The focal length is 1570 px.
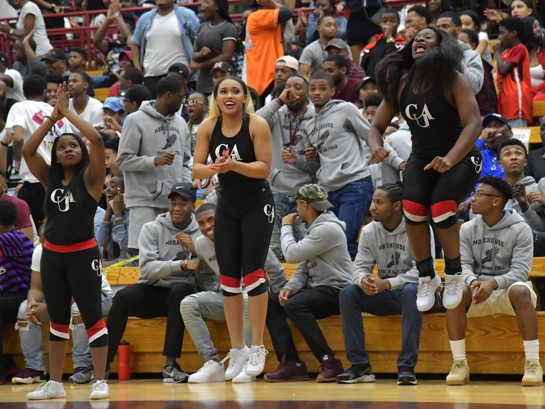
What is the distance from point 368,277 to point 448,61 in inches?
106

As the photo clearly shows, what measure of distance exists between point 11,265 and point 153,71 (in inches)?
326

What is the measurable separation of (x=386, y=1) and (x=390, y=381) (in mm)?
13749

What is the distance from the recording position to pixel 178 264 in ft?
40.1

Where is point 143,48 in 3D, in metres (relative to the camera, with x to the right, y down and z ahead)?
(-1.74, -2.10, 21.21)

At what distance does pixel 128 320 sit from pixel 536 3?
1050 cm

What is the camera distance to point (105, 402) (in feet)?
30.8

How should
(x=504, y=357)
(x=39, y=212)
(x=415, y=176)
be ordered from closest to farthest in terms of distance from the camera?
1. (x=415, y=176)
2. (x=504, y=357)
3. (x=39, y=212)

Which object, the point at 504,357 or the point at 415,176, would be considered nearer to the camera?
the point at 415,176

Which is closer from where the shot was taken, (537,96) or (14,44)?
(537,96)

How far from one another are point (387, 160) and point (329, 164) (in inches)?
24.3

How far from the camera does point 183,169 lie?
1458 cm

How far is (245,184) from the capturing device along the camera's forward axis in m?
10.2

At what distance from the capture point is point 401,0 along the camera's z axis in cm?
2393

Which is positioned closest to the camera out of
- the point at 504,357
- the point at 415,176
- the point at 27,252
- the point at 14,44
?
the point at 415,176

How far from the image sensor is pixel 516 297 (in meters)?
10.3

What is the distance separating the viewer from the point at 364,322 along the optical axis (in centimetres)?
1149

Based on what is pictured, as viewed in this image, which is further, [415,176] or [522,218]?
[522,218]

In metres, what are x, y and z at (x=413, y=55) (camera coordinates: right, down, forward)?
(0.80, -0.84, 8.93)

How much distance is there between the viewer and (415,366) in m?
11.1

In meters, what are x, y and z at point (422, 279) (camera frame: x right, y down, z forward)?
(0.91, 0.45, 9.52)

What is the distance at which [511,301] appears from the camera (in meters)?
10.4

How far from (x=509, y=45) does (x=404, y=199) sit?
908 cm
